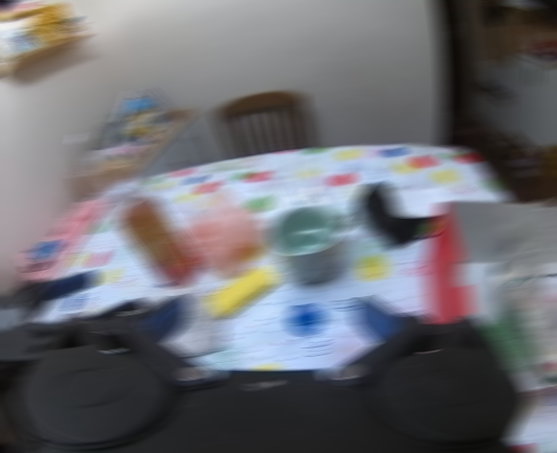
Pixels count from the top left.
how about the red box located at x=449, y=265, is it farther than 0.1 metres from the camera Yes
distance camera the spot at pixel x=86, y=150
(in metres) Its depth is about 0.854 metres.
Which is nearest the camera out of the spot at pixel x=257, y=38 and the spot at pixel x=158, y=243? It looks like the spot at pixel x=158, y=243 is nearer.
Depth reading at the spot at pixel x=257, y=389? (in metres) 0.053 metres from the camera.
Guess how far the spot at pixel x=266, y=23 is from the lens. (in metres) It's 0.867 metres away.
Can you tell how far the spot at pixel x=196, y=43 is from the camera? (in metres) 0.948 metres from the camera.
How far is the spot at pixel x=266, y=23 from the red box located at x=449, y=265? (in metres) 1.203 metres
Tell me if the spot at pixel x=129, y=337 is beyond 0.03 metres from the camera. Yes
